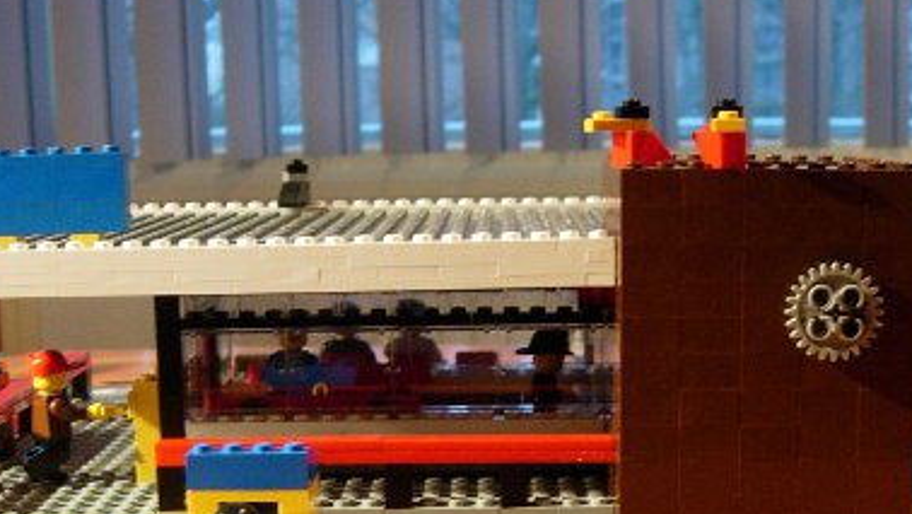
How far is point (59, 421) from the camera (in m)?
0.52
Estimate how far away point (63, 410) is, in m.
0.52
